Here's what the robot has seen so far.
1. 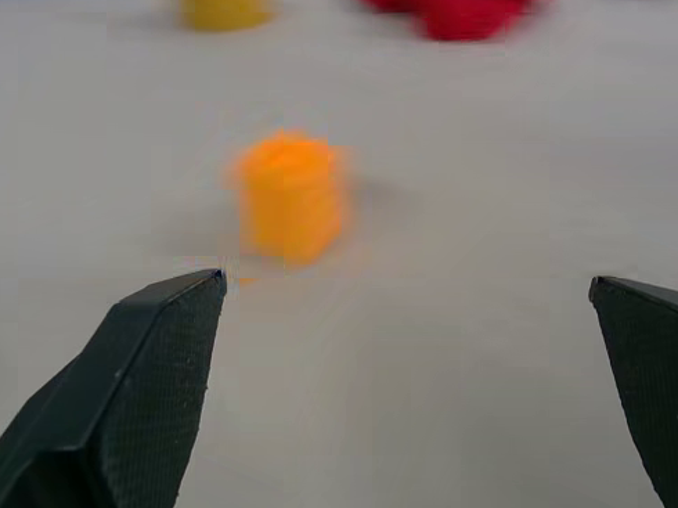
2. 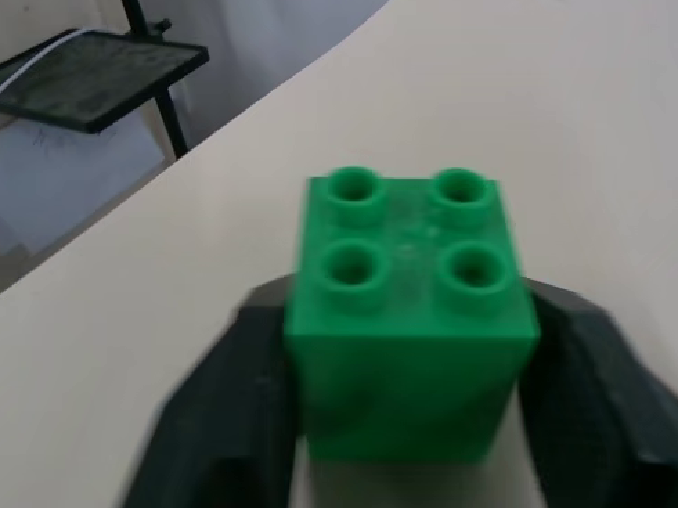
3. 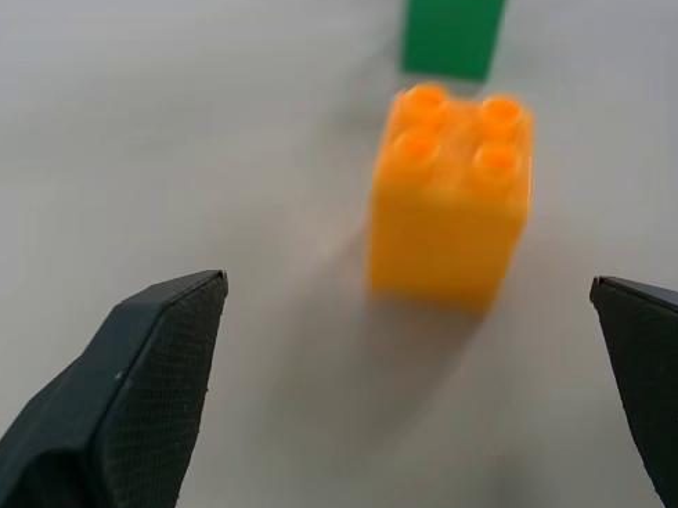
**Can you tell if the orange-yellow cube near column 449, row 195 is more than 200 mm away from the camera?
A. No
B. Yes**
A. No

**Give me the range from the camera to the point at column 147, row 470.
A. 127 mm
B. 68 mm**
B. 68 mm

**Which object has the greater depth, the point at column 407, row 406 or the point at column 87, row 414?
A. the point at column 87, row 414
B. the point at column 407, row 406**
B. the point at column 407, row 406

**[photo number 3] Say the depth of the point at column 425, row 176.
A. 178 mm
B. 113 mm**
B. 113 mm

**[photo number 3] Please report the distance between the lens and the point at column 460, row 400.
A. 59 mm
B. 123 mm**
B. 123 mm

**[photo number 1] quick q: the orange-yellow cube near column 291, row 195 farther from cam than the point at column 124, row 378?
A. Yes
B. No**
A. Yes

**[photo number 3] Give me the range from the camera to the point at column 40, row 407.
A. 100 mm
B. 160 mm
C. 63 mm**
C. 63 mm

